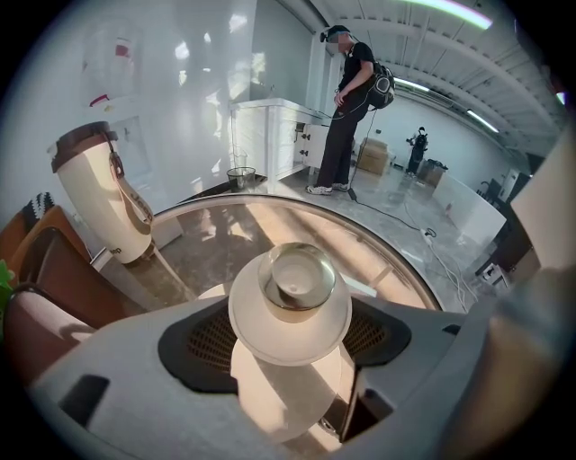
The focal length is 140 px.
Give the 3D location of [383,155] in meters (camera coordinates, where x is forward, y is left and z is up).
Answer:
(2.179, -1.923, 1.421)

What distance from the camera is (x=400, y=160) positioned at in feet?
12.19

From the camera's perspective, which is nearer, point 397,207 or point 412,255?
point 412,255

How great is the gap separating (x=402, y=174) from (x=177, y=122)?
15.097ft

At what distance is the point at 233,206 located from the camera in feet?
0.98

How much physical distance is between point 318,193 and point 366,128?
463.2cm

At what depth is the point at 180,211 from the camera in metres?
0.26

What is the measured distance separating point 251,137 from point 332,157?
0.74m

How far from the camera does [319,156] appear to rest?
1.34 m

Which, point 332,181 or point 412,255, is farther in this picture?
point 332,181

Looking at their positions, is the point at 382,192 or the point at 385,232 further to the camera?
the point at 382,192

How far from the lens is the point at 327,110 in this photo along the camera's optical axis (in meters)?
2.25

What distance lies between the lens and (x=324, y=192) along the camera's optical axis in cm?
133.5

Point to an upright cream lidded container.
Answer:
(106, 198)

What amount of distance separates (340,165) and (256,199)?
1315 mm

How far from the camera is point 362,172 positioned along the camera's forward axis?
2299 mm

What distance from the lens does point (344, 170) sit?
1.31 meters

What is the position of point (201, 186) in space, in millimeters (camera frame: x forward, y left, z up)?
(1038, 746, 354)
